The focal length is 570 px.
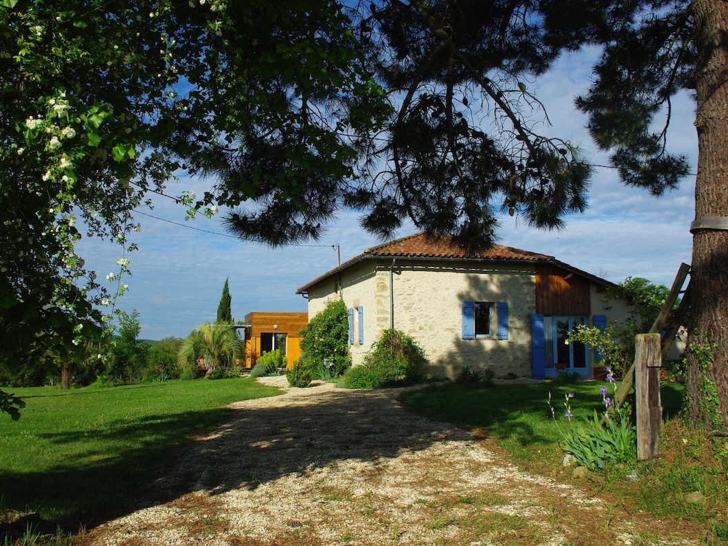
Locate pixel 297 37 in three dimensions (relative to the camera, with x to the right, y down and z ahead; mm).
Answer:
(-542, -1908, 4580)

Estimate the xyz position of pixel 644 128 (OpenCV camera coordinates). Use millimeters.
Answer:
(3836, -1982, 7824)

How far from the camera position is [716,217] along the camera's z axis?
5.01 meters

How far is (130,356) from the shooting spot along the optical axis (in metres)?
23.0

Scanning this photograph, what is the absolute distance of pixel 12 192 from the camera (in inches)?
112

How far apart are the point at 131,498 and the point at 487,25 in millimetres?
6558

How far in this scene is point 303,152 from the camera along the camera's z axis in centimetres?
471

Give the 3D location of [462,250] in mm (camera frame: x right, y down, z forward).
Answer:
(1144, -258, 6576)

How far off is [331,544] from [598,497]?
7.29 ft

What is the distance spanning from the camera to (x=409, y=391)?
498 inches

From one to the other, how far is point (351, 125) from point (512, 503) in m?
3.47

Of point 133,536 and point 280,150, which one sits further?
point 280,150

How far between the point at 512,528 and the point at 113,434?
608 cm

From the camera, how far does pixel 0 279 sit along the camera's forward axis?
290 cm

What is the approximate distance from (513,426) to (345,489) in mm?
3534

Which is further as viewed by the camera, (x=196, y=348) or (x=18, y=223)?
(x=196, y=348)

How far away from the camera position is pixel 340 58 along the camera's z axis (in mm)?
4278

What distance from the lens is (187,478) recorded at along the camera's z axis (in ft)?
17.8

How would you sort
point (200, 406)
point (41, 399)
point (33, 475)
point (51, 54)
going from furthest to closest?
point (41, 399) > point (200, 406) > point (33, 475) > point (51, 54)

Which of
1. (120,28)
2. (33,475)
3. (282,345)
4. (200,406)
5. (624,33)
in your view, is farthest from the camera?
(282,345)

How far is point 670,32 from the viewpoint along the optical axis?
7.38 m

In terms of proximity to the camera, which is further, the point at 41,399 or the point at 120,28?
the point at 41,399

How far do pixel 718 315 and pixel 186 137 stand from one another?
193 inches
